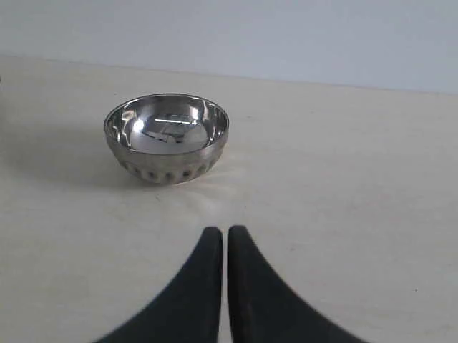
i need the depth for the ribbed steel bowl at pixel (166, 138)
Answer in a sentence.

The distance from the camera to the ribbed steel bowl is 42.9 cm.

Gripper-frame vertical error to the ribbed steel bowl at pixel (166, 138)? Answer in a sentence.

In the end effector's frame, the vertical correction needed to align with the ribbed steel bowl at pixel (166, 138) is 5.7 cm down.

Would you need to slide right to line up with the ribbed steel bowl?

Nope.

